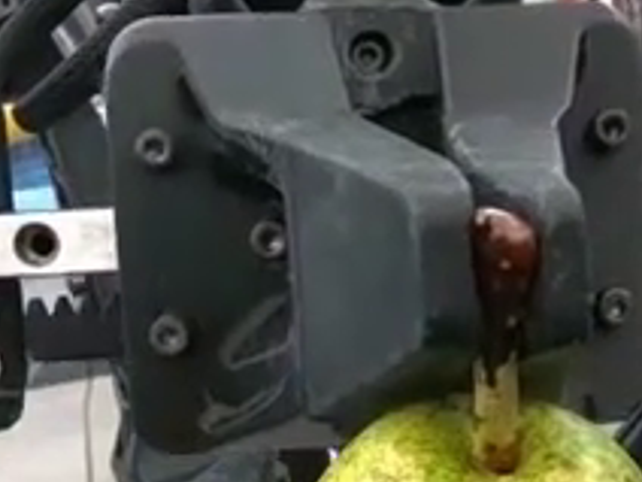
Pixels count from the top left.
the spot at x=195, y=180 depth value ... 137 mm
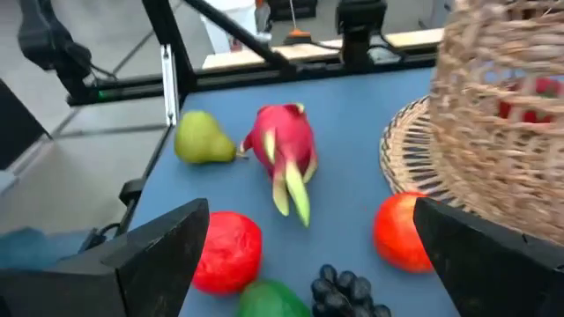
the spot at x=289, y=227 depth value ... 343 mm
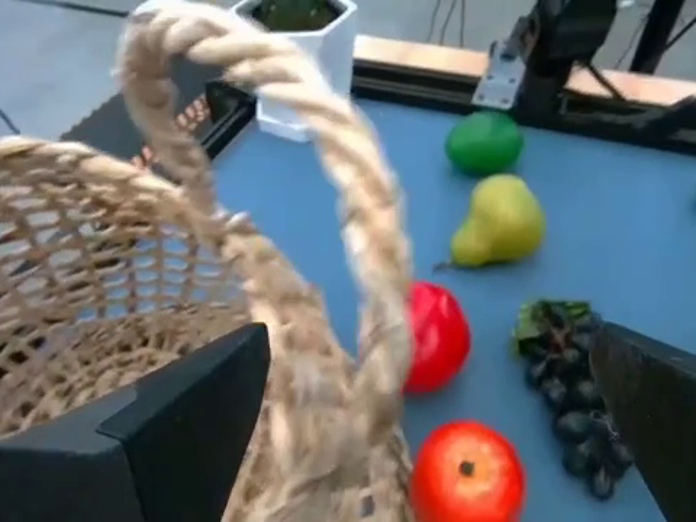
the spot at x=16, y=387 depth value ... 392 mm
